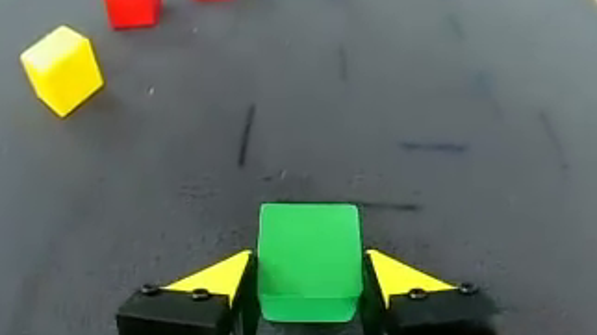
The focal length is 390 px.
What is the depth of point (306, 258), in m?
0.103
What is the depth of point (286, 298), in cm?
9.6
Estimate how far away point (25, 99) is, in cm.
17.5
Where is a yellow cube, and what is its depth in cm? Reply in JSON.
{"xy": [62, 67], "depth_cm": 15.6}
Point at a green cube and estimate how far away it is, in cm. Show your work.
Pixel: (308, 243)
Edge pixels: (258, 263), (362, 263)
Span in the image = 362 − 258 = 104 px
True span ≈ 2.8 cm
Distance from the camera = focal length × true span ÷ span in the image = 390 × 2.8 ÷ 104 = 10.5 cm
